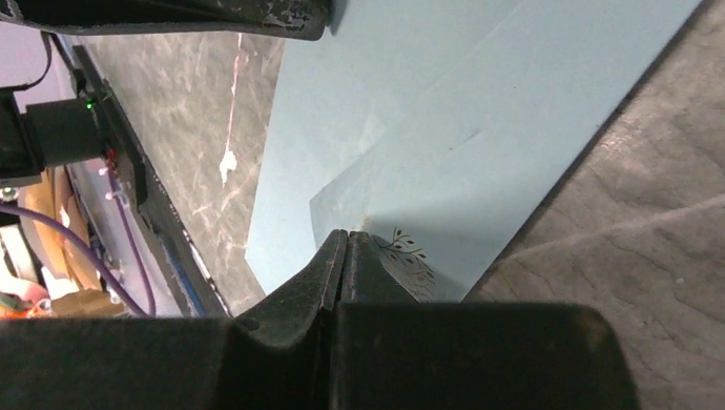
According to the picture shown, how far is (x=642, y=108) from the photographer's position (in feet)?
0.269

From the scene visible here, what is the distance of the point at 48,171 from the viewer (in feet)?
2.370

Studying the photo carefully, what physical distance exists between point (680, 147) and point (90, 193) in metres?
0.840

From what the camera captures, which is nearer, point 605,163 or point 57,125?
point 605,163

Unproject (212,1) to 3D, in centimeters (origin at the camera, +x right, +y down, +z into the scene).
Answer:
(-4.3, -5.8, 12.7)

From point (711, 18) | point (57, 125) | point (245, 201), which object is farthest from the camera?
point (57, 125)

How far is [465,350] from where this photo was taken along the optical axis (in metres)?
0.033

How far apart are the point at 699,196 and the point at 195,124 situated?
257mm

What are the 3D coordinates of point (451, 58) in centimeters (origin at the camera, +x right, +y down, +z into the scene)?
(2.2, -3.6, 11.1)

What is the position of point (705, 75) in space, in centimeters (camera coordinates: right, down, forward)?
(5.7, -2.1, 7.3)

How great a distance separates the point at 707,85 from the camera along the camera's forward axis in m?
0.073

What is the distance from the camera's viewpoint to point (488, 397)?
1.21 inches

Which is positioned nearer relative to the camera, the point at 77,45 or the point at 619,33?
the point at 619,33

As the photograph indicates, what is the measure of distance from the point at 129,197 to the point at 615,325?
45.3cm

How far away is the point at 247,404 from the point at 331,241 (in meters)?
0.094

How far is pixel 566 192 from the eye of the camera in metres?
0.099

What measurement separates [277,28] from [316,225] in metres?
0.080

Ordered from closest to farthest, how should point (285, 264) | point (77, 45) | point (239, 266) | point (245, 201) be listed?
point (285, 264) → point (245, 201) → point (239, 266) → point (77, 45)

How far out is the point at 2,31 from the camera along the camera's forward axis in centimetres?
59.3

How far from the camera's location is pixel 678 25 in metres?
0.073

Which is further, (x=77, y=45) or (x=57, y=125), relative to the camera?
(x=77, y=45)

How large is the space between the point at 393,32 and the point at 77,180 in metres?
0.829

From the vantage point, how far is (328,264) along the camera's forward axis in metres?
0.111
